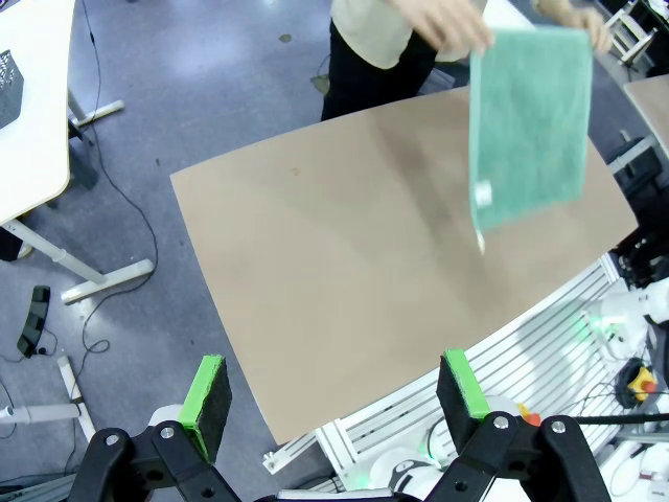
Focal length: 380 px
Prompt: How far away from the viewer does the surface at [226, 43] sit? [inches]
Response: 80.3 inches

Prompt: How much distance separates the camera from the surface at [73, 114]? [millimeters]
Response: 1704 millimeters

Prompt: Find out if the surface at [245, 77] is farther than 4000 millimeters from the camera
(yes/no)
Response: no

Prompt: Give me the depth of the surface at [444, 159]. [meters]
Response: 0.870 meters

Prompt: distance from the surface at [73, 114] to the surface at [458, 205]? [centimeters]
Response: 209.6 centimeters

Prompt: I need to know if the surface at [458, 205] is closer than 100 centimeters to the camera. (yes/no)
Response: yes

